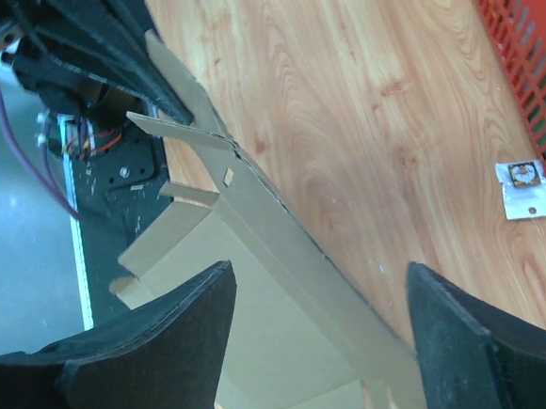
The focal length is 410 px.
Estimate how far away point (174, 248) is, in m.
0.343
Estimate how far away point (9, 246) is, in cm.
48.8
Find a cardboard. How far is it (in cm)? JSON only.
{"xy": [313, 348], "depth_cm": 35.3}
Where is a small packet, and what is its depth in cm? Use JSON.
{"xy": [529, 196], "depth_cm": 42.2}
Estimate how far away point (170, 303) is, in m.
0.101
